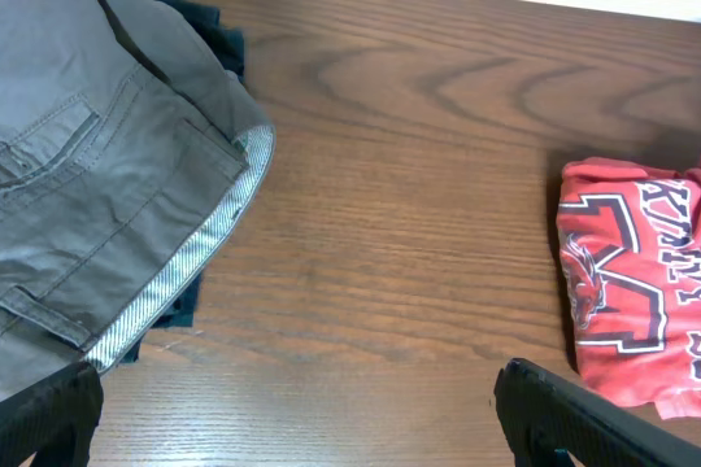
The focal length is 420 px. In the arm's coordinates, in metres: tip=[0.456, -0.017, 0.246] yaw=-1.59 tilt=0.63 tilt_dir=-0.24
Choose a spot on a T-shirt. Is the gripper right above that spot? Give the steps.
T-shirt: at (636, 208)
Where the gripper would land: (248, 322)
Error right in the image ≈ 0.290 m
Error up in the image ≈ 0.092 m
Image right, in the arm's axes = (cos(yaw), sin(yaw)) = (cos(-1.59), sin(-1.59)) = (-0.019, -1.000)
Image up, in the arm's axes = (-sin(yaw), cos(yaw)) = (1.000, -0.019)
Move = error right × image right + error up × image up = 0.290 × (-0.019, -1.000) + 0.092 × (1.000, -0.019) = (0.086, -0.292) m
Target = tip + move = (0.456, -0.017) + (0.086, -0.292) = (0.542, -0.309) m
Length of the move = √(0.086² + (-0.292)²) = 0.304 m
Lined up (within 0.02 m)? 0.304 ≥ 0.02, so no
